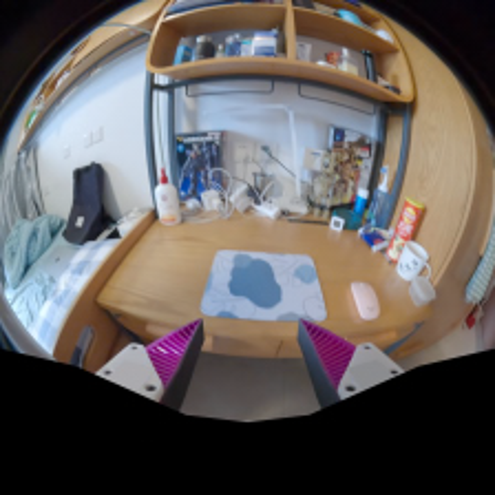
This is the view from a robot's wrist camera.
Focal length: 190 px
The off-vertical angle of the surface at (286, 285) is 88 deg.
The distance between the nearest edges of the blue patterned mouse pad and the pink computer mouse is 0.074 meters.
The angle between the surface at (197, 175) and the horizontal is 90 deg.
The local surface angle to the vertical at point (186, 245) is 90 deg.
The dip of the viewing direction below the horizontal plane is 37 deg.
